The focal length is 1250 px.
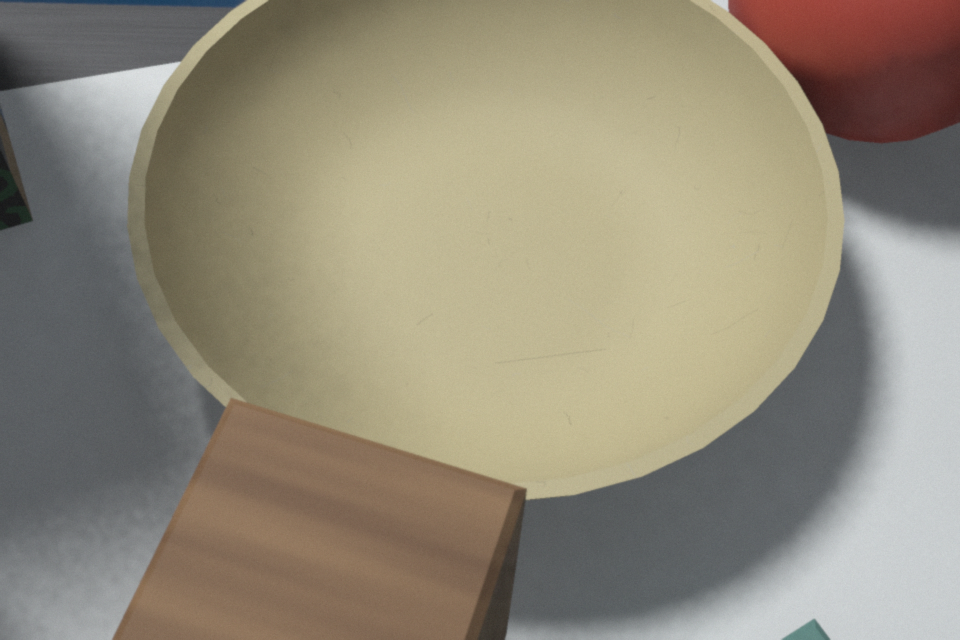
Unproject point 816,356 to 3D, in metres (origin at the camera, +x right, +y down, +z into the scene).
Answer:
(0.066, 0.007, 0.245)

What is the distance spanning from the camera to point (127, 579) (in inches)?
8.55

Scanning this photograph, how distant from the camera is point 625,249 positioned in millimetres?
253

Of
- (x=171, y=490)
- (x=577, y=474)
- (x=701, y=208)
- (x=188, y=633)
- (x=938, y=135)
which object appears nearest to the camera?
(x=188, y=633)

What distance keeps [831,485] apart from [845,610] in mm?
24

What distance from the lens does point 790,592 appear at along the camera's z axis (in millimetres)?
219

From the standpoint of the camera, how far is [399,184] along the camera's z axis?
0.260 m

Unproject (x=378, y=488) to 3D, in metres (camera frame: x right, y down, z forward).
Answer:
(-0.013, 0.022, 0.160)

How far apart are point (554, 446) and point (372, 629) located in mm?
77

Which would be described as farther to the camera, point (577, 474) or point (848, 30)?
point (848, 30)

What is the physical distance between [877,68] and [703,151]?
1.48 inches

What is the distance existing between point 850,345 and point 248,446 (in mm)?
134

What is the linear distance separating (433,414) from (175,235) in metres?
0.058

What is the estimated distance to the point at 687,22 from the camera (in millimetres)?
257

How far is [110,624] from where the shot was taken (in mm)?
213

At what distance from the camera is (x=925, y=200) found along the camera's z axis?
0.267 meters

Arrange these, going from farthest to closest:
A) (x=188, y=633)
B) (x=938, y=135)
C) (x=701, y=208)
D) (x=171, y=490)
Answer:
(x=938, y=135), (x=701, y=208), (x=171, y=490), (x=188, y=633)

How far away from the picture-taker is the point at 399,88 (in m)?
0.268

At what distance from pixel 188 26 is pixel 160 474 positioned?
0.374 feet

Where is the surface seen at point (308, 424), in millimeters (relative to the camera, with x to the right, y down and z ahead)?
(-23, 14, 165)

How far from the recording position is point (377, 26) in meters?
0.266

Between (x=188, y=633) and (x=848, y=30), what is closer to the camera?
(x=188, y=633)

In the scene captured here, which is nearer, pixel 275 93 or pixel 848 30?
pixel 848 30
